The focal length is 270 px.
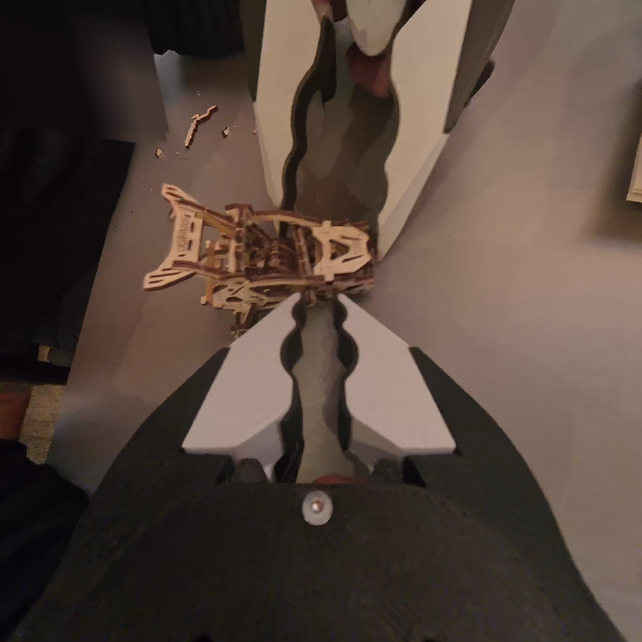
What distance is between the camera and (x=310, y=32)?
0.108 m

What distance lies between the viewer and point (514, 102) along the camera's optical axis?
6.09 inches

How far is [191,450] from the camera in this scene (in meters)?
0.063

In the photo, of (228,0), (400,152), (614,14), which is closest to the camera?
(400,152)

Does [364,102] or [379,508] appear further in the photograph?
[364,102]

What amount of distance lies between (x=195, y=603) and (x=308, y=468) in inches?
4.37

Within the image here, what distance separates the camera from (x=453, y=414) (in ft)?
0.235

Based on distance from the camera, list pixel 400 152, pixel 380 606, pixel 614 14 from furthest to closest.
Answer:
pixel 614 14, pixel 400 152, pixel 380 606

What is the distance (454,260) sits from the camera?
144 mm

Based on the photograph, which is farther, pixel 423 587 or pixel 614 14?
pixel 614 14

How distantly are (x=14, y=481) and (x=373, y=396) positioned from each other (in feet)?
0.852

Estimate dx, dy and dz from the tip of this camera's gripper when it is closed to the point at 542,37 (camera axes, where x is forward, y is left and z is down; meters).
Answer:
(0.006, -0.130, -0.152)

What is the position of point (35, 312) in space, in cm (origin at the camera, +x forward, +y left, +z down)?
(31.0, 32.9, -1.0)

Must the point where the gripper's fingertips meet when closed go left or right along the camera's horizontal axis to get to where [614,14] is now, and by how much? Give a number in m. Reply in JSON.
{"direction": "right", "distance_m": 0.159}

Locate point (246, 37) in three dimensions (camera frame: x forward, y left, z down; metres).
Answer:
(0.115, 0.032, -0.121)

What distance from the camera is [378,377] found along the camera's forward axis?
0.272 ft

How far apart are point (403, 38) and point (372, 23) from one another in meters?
0.032

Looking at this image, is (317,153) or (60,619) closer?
(60,619)

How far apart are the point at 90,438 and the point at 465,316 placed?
0.926 feet

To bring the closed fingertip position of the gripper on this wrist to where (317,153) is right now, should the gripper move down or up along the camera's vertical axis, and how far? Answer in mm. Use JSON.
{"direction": "up", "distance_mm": 111}

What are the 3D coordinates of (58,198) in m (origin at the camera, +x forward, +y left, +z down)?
(0.250, 0.244, -0.113)

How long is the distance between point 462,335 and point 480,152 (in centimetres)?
10.8

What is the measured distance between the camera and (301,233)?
14.7 centimetres

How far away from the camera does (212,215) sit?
136 millimetres

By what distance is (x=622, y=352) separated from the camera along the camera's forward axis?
10.8cm

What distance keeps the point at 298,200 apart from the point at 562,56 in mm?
170

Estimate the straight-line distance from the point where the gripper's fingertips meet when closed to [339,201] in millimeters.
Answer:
74
